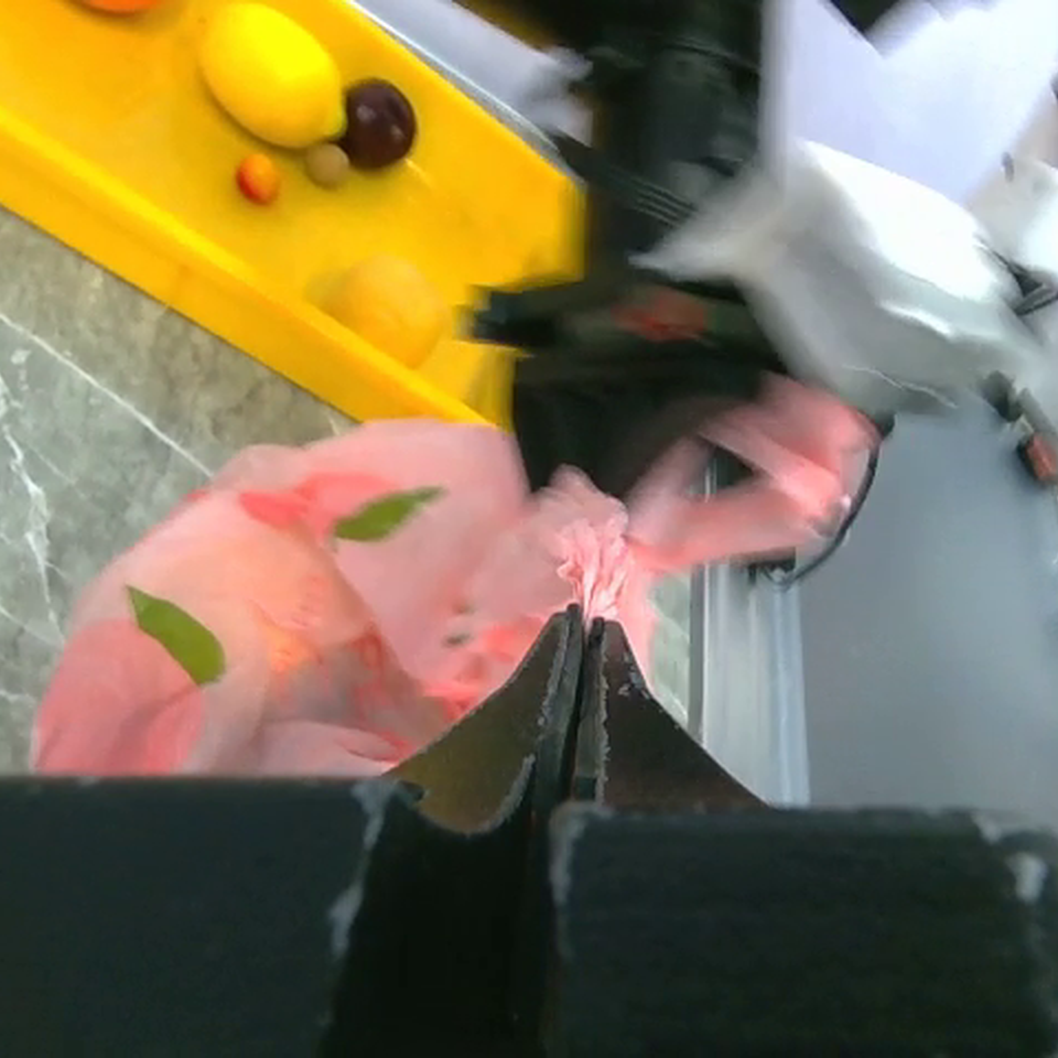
width of the dark plum (inches) = 1.7
the lemon seen at (276, 69) ↔ the dark plum seen at (378, 122) distance (inches) = 2.6
